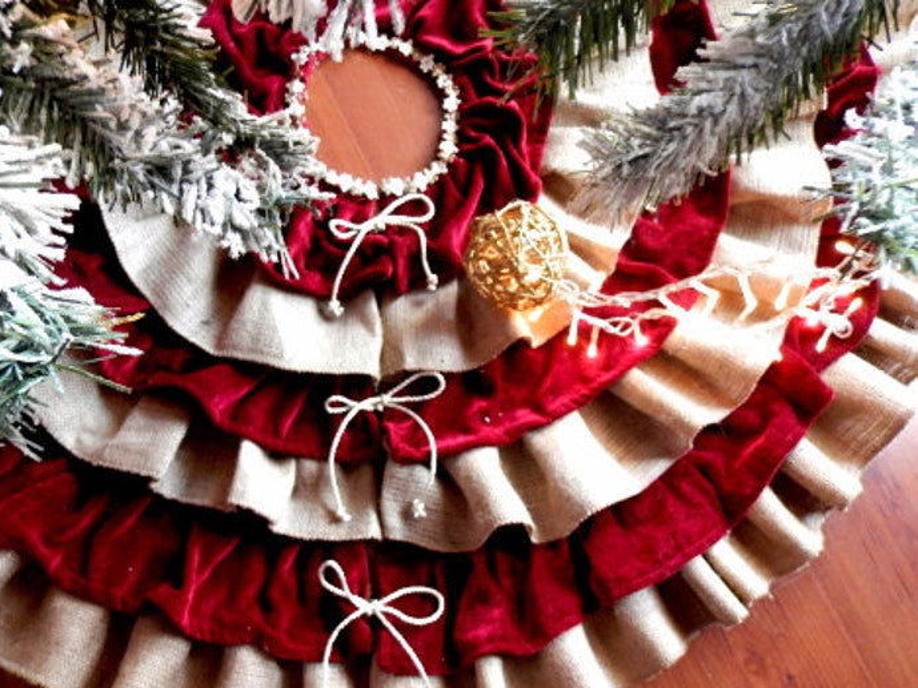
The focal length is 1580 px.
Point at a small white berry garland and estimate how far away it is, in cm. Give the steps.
Pixel: (447, 117)
Opposite edges: (301, 47), (447, 172)
Span in the image = sqrt((447 - 301)**2 + (172 - 47)**2) = 192 px
Physical span ~ 16.9 cm
Distance from the camera = focal length * physical span / span in the image = 1580 * 16.9 / 192 = 139.1 cm
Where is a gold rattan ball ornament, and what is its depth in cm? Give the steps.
Pixel: (516, 256)
Opposite edges: (512, 309), (520, 201)
Span in the image = sqrt((520 - 512)**2 + (309 - 201)**2) = 108 px
Physical span ~ 8.7 cm
Distance from the camera = focal length * physical span / span in the image = 1580 * 8.7 / 108 = 127.3 cm
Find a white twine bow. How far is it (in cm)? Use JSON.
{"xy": [384, 618], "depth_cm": 131.0}
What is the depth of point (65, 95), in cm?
105.2
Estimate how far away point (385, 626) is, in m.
1.310
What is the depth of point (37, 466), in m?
1.316
